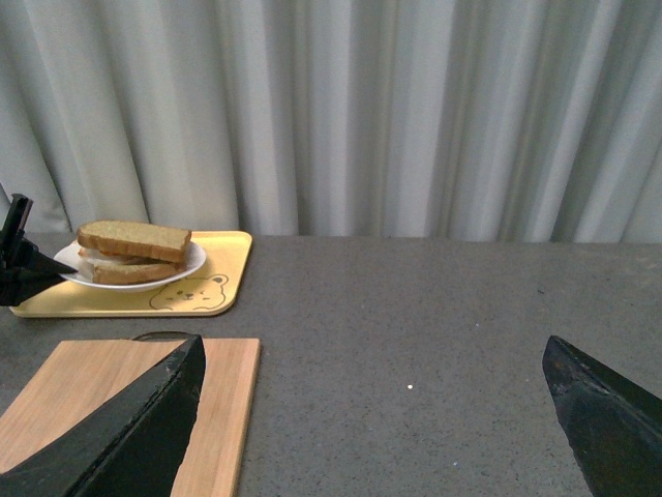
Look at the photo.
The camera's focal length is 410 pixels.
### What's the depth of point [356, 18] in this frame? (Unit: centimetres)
around 58.5 centimetres

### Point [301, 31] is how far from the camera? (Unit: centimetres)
around 62.4 centimetres

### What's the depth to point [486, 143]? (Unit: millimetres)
around 680 millimetres

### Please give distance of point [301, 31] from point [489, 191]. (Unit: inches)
around 15.8 inches

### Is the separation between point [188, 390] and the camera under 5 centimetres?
no

